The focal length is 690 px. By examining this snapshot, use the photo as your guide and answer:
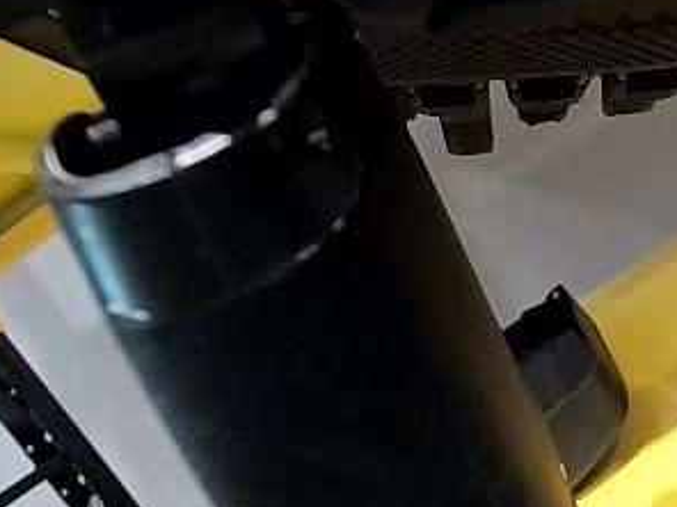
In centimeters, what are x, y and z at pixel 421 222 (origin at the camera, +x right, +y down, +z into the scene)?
(0.8, -0.3, 6.5)

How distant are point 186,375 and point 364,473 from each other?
0.019 meters

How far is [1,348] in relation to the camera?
74.9 cm

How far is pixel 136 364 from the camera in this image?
2.81 inches

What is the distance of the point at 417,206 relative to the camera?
0.214 ft

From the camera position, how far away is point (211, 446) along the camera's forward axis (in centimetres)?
6.9

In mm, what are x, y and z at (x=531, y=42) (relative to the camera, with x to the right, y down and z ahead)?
(21, -23, 72)

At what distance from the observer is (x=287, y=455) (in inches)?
2.65

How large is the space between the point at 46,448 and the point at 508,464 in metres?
0.769

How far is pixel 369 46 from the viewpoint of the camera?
6.7cm

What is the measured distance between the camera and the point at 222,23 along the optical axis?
0.059 metres

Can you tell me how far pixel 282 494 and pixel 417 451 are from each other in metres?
0.014

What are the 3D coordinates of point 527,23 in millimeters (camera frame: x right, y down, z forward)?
(20, -24, 69)

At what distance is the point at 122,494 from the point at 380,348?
30.83 inches

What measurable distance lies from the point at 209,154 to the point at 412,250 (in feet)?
0.064

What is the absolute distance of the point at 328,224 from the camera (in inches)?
2.38

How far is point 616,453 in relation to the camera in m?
0.324

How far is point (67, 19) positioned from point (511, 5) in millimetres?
39
